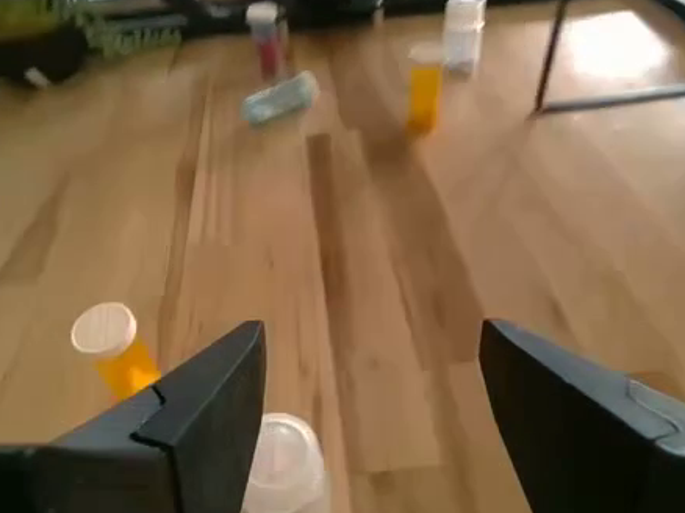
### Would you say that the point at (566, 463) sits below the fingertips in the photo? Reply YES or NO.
YES

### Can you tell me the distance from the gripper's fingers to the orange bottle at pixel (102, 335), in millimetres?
153 mm

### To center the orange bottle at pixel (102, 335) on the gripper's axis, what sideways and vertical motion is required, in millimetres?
left 110 mm, down 53 mm

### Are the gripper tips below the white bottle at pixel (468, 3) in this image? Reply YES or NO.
YES

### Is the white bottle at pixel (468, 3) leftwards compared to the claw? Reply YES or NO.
NO

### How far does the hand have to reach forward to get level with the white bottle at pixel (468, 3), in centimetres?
39.6 cm

